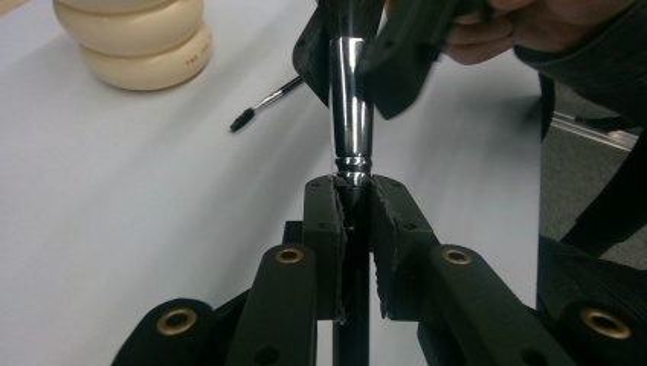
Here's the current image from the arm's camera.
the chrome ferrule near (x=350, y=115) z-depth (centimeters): 9
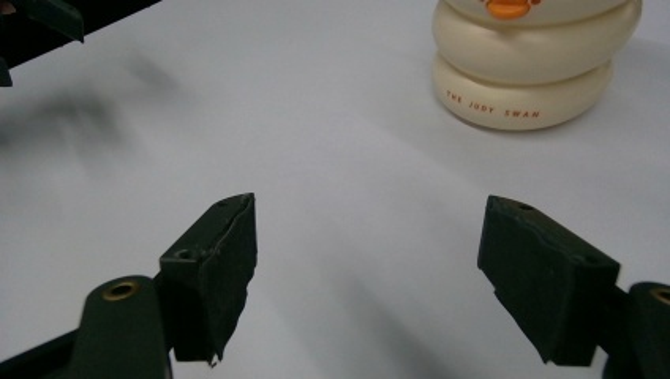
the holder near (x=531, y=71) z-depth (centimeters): 17
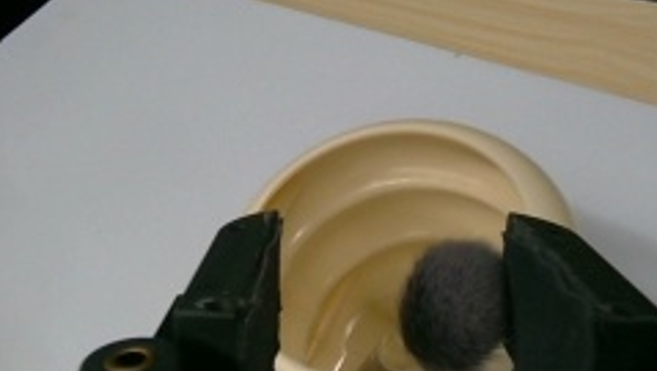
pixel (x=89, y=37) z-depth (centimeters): 50
